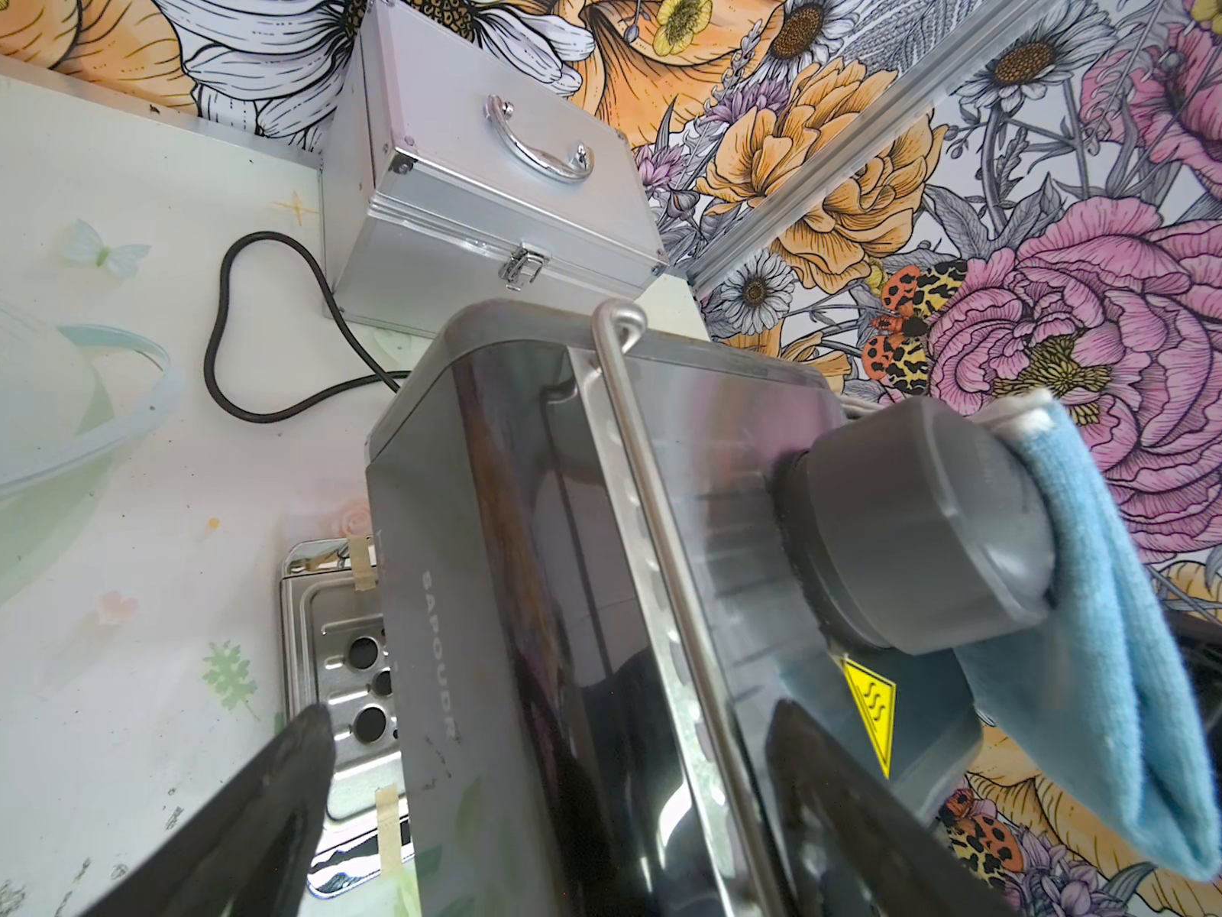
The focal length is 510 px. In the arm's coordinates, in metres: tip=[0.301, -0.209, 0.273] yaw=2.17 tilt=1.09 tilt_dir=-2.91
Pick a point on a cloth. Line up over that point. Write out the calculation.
Cloth: at (1083, 685)
Spot straight below the gripper: (517, 736)
Error right in the picture ≈ 0.160 m
Error up in the picture ≈ 0.012 m
Picture right, in the arm's axes = (cos(yaw), sin(yaw)) = (cos(2.17), sin(2.17)) = (-0.564, 0.826)
Picture up, in the arm's axes = (-sin(yaw), cos(yaw)) = (-0.826, -0.564)
Move = error right × picture right + error up × picture up = 0.160 × (-0.564, 0.826) + 0.012 × (-0.826, -0.564) = (-0.100, 0.125) m
Target = tip + move = (0.301, -0.209) + (-0.100, 0.125) = (0.201, -0.084) m
Distance to move = √((-0.100)² + 0.125²) = 0.160 m
Lined up already (within 0.02 m)? 0.160 ≥ 0.02, so no
